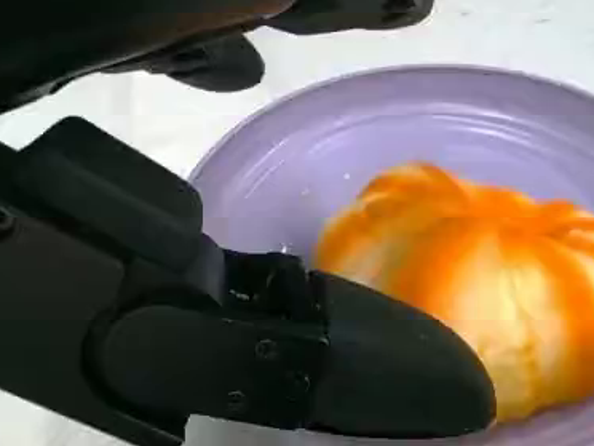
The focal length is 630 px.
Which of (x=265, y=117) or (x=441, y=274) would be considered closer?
(x=441, y=274)

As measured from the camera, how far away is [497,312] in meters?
0.17

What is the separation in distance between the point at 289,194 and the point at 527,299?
0.409 feet

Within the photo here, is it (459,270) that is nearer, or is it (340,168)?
(459,270)

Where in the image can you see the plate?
(433, 109)

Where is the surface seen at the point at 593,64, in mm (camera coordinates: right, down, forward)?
(157, -84, 322)

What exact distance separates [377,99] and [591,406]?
0.542ft

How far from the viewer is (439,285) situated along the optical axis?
17.3 cm

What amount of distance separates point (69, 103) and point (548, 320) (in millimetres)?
302

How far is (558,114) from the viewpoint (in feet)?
0.88

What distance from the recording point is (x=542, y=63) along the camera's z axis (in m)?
0.33

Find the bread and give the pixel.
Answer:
(511, 280)

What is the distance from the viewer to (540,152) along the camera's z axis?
0.869 feet

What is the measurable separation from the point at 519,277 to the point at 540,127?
122 millimetres

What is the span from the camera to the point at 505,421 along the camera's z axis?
0.573ft

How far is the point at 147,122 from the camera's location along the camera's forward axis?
34.5 centimetres

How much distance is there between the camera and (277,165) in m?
0.28

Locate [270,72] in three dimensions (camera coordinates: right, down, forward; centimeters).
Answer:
(-1.5, -8.8, 36.3)
